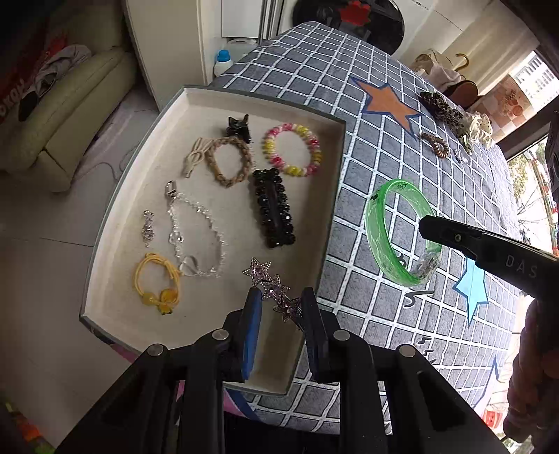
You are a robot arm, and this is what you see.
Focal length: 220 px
Q: Guess how far the beige tray is from the lens. (Unit: cm) A rough figure will do. Format: JSON
A: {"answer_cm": 18}
Q: Is the width of the black hair clip at <270, 191> above 1 centimetre? Format: JSON
A: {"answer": true}
Q: Let me know the depth of the black hair clip at <270, 191>. (Unit: cm) A rough figure will do. Format: JSON
A: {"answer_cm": 22}
